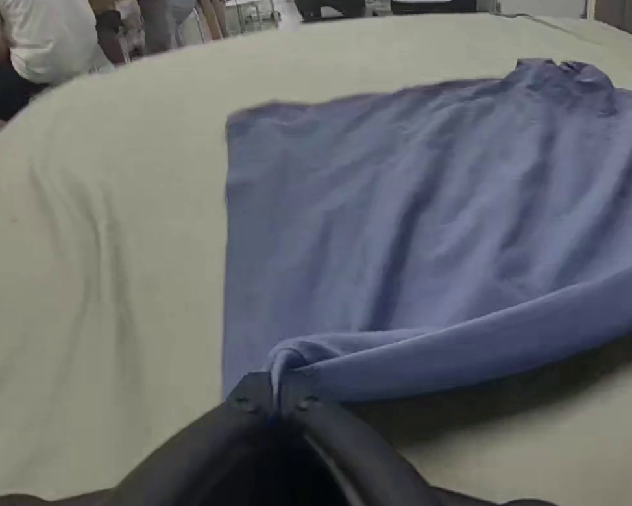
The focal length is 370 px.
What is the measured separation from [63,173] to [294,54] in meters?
0.512

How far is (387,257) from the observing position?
25.5 cm

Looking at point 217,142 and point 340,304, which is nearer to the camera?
point 340,304

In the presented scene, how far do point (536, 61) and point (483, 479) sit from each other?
585 millimetres

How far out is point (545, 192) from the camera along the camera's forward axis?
29.3 cm

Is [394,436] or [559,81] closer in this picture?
[394,436]

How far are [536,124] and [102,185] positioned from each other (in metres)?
0.531

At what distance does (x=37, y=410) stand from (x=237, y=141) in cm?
34.7

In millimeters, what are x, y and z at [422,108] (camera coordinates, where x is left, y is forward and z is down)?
(-136, 427, -176)

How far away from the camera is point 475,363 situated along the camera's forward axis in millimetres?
154

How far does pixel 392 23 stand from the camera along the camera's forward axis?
0.853 meters

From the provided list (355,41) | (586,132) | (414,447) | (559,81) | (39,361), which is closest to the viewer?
(414,447)

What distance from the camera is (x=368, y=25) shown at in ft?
2.822

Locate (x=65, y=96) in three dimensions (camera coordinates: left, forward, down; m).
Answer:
(0.679, 0.787, -0.422)

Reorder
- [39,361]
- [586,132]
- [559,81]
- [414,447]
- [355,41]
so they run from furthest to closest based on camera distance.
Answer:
1. [355,41]
2. [559,81]
3. [586,132]
4. [39,361]
5. [414,447]

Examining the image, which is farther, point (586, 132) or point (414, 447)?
point (586, 132)

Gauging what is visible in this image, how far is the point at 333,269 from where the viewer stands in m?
0.258

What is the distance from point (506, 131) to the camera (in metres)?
0.372

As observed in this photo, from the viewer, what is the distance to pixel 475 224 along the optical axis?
270mm

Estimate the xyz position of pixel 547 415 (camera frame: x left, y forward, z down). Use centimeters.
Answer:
(-11.7, 15.3, 8.2)

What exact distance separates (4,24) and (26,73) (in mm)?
236

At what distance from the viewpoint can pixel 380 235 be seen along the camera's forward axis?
27.0 cm

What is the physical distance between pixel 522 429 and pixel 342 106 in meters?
0.415
